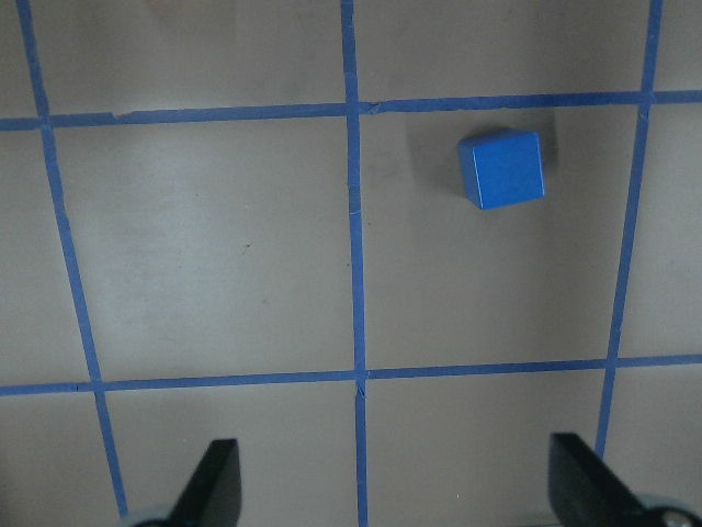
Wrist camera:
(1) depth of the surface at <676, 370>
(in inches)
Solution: In this image, the depth of the surface at <676, 370> is roughly 19.1 inches.
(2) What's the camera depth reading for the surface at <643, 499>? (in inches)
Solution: Along the camera's viewing axis, the surface at <643, 499> is 20.8 inches out.
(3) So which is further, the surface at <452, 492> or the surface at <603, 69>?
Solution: Of the surface at <452, 492> and the surface at <603, 69>, the more distant from the viewpoint is the surface at <452, 492>.
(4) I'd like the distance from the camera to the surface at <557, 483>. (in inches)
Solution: The distance between the lens and the surface at <557, 483> is 5.5 inches.
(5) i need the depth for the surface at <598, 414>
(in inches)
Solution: The surface at <598, 414> is at a depth of 19.6 inches.
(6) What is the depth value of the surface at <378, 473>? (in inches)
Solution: The depth of the surface at <378, 473> is 20.1 inches.
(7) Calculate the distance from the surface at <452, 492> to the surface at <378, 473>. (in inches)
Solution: The surface at <378, 473> lies at a distance from the surface at <452, 492> of about 3.1 inches.
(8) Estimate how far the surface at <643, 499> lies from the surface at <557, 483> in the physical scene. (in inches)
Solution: The direct distance between the surface at <557, 483> and the surface at <643, 499> works out to 19.5 inches.
